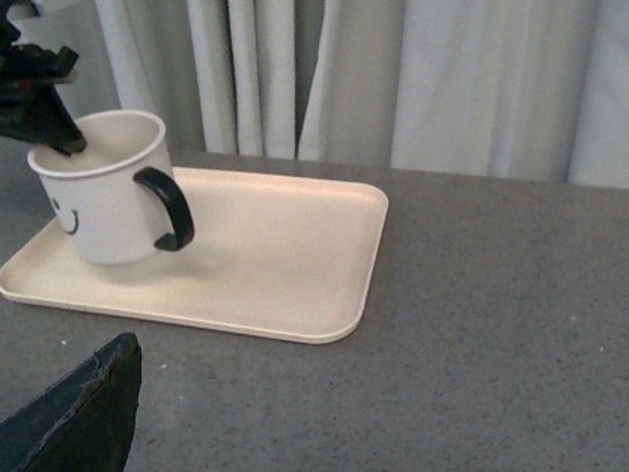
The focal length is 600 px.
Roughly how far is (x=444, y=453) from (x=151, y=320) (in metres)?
0.241

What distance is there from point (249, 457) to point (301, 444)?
33 mm

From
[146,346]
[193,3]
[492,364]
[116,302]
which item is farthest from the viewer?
[193,3]

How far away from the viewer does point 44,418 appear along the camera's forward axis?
78 millimetres

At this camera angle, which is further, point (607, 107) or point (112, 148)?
point (607, 107)

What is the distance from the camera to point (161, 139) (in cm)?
44.9

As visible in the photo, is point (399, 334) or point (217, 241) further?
point (217, 241)

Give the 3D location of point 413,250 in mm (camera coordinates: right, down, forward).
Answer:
(89, 13, 538)

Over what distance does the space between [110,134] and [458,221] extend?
0.324 meters

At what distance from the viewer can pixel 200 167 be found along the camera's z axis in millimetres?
684

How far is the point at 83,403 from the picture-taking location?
0.267 ft

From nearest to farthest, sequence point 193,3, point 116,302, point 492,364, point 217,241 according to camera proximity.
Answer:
point 492,364
point 116,302
point 217,241
point 193,3

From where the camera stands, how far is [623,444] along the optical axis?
0.361m

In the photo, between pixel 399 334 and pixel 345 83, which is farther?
pixel 345 83

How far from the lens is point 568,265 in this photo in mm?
514

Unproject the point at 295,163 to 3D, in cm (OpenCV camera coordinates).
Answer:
(-2.1, -8.4, 69.2)

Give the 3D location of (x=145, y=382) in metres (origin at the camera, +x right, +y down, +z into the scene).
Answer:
(-0.116, 0.100, 0.418)

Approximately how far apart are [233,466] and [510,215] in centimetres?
36.5

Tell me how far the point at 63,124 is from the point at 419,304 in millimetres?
300

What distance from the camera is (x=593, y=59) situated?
55.2 cm

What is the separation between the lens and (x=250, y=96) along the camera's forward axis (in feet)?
2.164

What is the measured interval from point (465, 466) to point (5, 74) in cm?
38.3

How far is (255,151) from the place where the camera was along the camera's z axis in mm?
706
